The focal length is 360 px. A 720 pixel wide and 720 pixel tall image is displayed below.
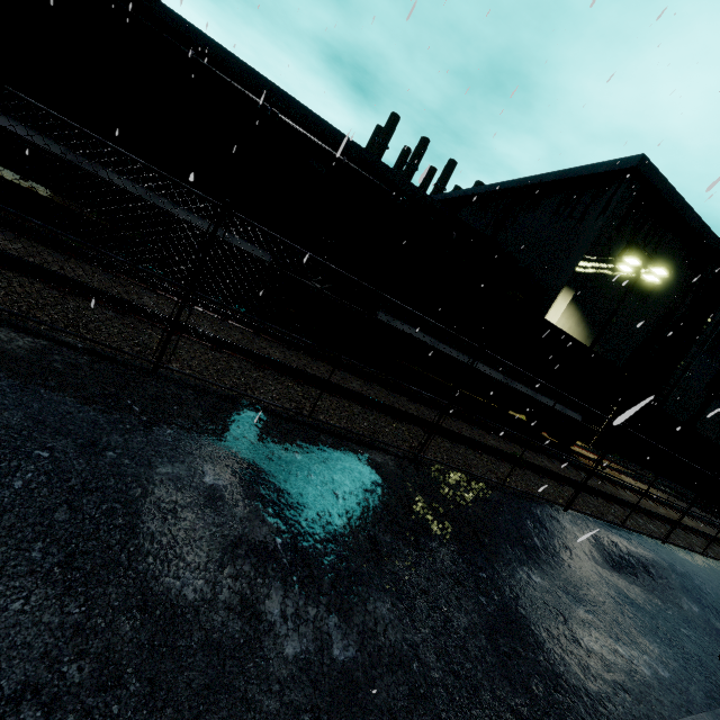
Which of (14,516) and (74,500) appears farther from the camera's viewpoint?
(74,500)

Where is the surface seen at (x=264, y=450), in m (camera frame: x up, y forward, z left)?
(-1.03, 4.08, 1.08)

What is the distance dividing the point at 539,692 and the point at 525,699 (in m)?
0.24

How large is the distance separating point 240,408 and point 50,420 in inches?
80.4

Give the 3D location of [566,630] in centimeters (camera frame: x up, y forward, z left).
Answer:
(-324, 431, -247)

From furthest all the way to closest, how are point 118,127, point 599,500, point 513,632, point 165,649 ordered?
point 599,500, point 118,127, point 513,632, point 165,649

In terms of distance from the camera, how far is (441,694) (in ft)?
9.02

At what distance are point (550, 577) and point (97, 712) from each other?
5.67m

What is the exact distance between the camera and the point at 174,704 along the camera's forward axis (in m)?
1.93

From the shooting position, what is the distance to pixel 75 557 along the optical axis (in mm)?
2223

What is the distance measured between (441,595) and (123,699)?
9.63 ft

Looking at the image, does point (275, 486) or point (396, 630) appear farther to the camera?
point (275, 486)

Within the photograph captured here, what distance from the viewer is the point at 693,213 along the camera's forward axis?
21.9 meters

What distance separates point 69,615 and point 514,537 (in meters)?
5.97

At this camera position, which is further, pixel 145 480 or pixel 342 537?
pixel 342 537

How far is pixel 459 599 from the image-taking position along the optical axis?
3.88 meters

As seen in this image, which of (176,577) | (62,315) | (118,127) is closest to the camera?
(176,577)

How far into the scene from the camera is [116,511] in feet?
8.31

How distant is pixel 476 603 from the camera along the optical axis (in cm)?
395

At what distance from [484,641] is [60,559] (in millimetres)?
3616

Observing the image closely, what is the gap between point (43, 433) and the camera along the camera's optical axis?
2.75m

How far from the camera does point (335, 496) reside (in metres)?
4.13

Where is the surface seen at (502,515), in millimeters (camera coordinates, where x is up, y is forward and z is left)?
(-2710, 6262, -2475)
